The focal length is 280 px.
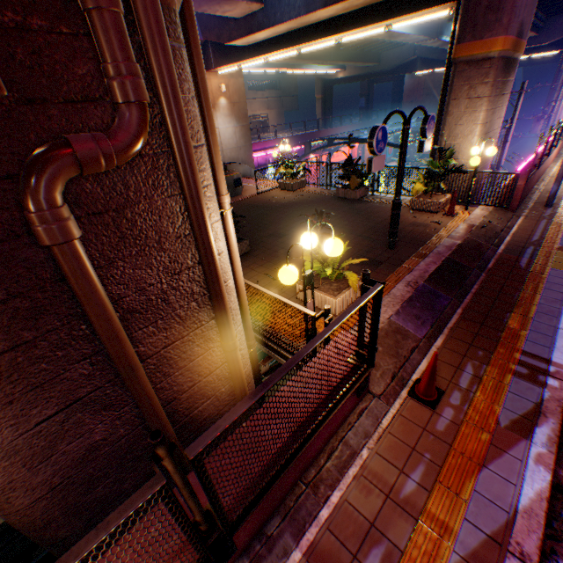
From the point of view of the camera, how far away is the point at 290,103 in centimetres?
5631

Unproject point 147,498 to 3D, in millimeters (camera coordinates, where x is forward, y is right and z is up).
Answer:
(1385, -660, -1067)

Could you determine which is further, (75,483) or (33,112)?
(75,483)

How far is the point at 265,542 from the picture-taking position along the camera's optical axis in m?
2.93

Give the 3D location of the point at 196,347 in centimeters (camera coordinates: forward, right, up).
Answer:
(355, -107, -84)

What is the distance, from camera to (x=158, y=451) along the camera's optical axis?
5.32 feet

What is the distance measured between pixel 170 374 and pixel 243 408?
78.6 inches

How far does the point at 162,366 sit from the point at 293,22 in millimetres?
15295

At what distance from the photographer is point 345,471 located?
11.3 ft

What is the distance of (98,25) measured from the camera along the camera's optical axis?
5.87ft

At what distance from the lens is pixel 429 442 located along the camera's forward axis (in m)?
3.64

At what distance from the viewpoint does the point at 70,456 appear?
9.24 feet

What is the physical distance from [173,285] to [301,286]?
3.30 m

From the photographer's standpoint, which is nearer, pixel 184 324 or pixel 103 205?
pixel 103 205

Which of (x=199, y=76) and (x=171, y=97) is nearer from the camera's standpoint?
(x=171, y=97)

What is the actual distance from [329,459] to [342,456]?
0.17 metres

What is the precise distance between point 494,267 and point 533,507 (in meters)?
5.56

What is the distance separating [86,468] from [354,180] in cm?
1177

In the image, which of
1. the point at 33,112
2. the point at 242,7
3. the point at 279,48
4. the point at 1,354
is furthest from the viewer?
the point at 279,48

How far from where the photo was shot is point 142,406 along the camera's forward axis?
114 inches

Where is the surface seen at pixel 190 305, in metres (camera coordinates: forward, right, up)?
(3.29, -1.06, -0.28)

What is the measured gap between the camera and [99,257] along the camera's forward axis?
245cm

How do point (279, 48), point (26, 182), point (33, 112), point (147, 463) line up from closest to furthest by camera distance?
point (26, 182) → point (33, 112) → point (147, 463) → point (279, 48)
